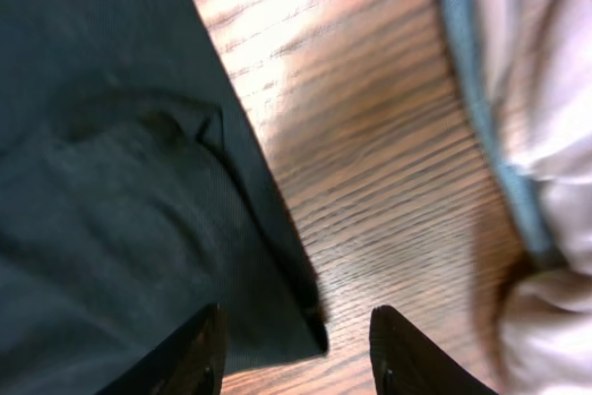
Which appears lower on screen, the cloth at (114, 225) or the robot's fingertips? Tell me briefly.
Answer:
The robot's fingertips are lower in the frame.
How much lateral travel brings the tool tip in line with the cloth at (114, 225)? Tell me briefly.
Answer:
80 mm left to line up with the cloth at (114, 225).
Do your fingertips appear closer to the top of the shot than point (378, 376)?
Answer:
Yes.
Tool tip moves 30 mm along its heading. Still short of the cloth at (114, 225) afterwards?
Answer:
yes
